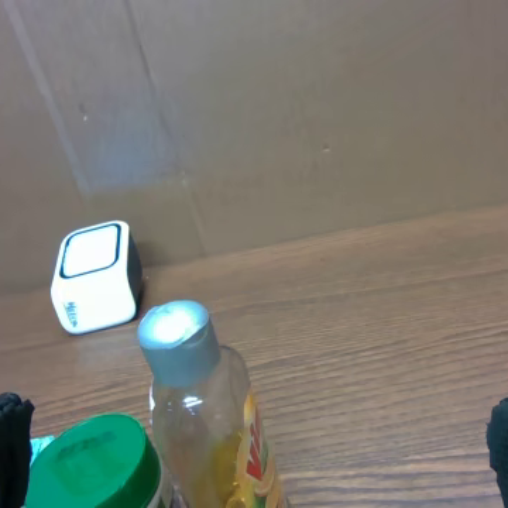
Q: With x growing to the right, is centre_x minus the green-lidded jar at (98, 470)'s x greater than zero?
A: yes
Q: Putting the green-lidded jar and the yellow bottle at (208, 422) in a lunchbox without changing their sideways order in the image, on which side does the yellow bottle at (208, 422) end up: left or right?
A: right
